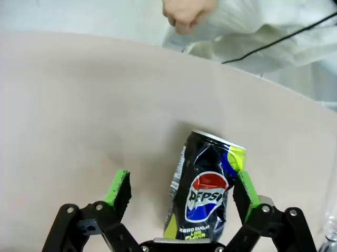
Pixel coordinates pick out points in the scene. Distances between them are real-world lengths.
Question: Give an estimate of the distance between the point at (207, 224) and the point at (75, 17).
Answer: 1093 millimeters.

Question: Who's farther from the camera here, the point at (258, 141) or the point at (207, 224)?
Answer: The point at (258, 141).

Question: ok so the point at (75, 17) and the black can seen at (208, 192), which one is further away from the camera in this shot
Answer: The point at (75, 17).

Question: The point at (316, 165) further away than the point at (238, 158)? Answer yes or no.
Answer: Yes.

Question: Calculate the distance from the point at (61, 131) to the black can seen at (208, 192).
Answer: 129 millimeters.

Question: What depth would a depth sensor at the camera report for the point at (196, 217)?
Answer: 128 millimeters.

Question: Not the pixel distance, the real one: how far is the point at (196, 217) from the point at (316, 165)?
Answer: 248 millimeters.

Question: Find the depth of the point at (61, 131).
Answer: 147 millimeters.

